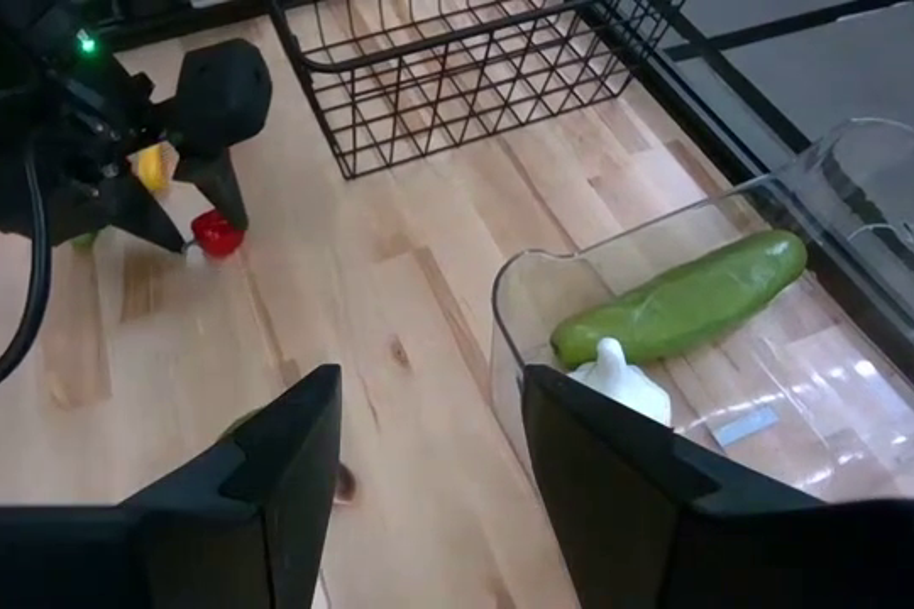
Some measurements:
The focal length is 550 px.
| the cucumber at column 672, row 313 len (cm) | 16.0 |
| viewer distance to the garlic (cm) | 26.6 |
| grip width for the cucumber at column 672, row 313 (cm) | 4.4 |
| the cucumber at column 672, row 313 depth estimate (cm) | 30.0 |
